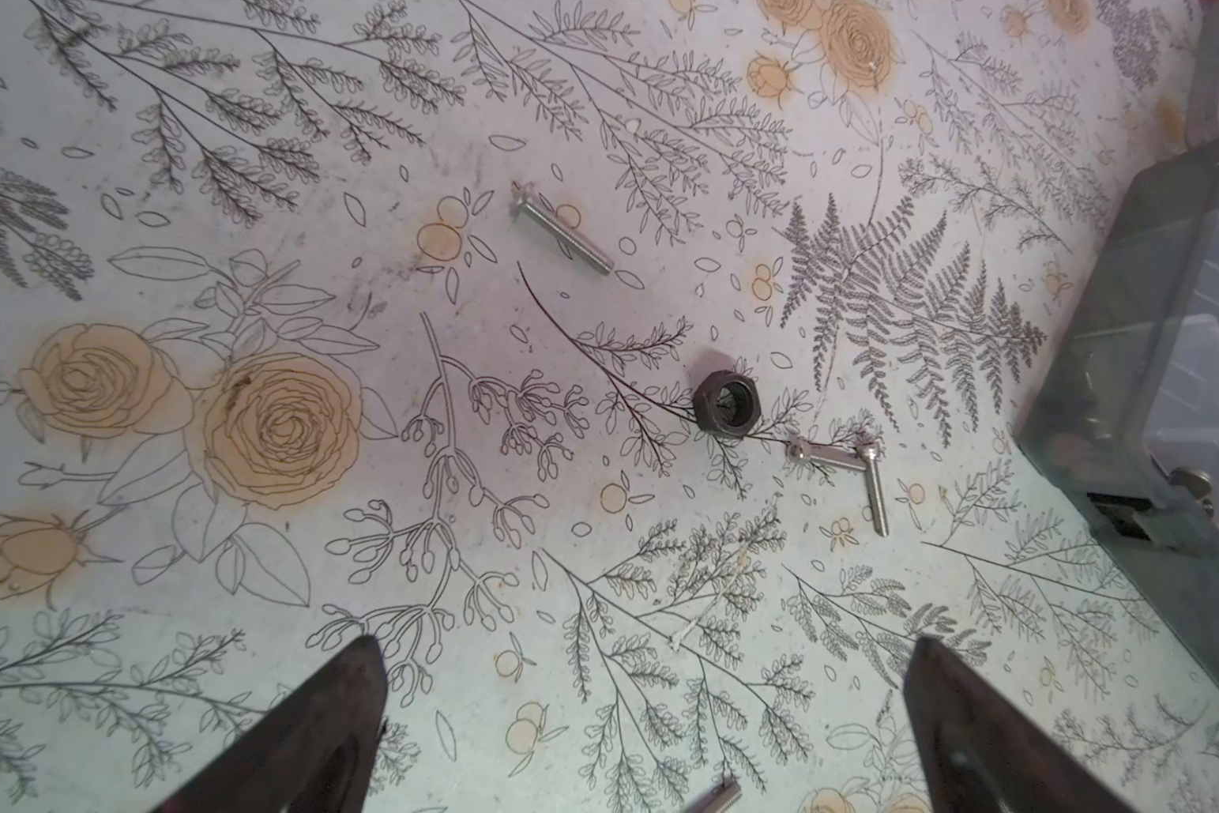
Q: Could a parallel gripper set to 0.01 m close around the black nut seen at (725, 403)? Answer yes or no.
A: No
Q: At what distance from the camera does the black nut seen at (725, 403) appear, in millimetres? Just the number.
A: 194
